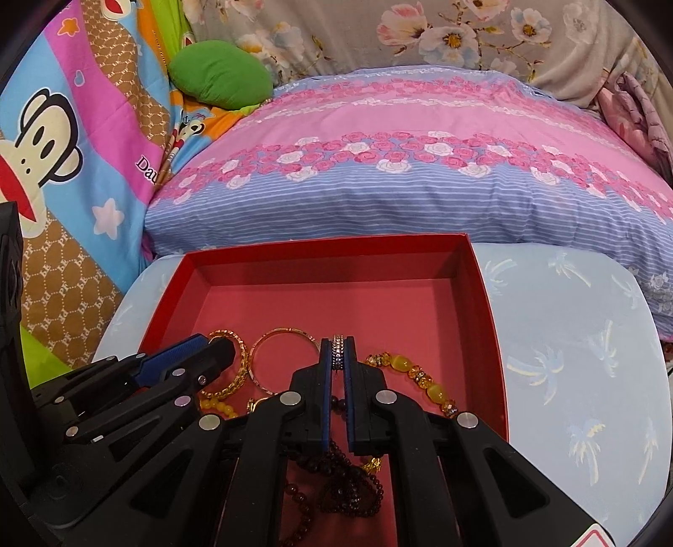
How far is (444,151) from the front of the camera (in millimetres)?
272

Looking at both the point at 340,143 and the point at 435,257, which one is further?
the point at 340,143

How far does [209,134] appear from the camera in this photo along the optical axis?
18.80 inches

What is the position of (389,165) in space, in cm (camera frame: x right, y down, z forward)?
(5.8, -13.1, 26.7)

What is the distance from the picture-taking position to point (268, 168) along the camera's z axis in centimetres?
31.1

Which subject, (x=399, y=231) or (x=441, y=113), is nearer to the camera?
(x=399, y=231)

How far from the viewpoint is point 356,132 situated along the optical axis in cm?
34.3

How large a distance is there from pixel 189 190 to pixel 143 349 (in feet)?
0.902

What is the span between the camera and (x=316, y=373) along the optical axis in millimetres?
93

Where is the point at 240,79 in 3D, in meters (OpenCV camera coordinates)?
(-0.276, -0.579, 0.535)

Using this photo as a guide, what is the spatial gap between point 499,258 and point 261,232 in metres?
0.258

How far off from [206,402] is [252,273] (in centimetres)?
11.7

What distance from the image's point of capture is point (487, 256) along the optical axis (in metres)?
0.205

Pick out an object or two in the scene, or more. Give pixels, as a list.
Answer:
- jewelled band (337, 350)

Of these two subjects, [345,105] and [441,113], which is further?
[345,105]

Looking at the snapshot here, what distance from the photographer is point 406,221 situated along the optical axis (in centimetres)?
25.3

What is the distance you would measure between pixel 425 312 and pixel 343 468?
0.122 metres

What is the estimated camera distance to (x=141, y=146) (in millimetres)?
325
